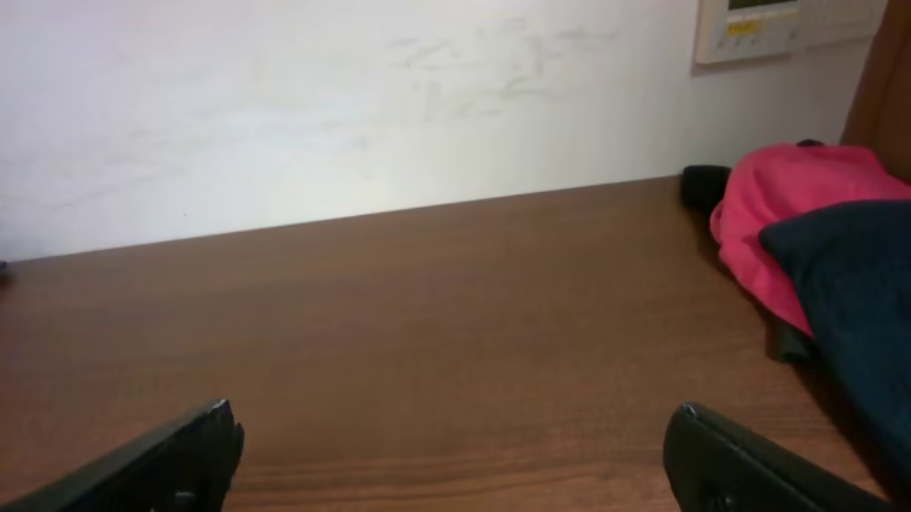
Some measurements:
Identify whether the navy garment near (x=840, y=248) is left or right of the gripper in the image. right
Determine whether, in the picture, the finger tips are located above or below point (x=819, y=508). above
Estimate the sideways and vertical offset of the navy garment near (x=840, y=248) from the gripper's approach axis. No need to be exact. right by 11 inches; down by 3 inches
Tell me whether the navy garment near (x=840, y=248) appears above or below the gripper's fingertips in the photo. above
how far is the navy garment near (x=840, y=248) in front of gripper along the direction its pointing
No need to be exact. 10 inches
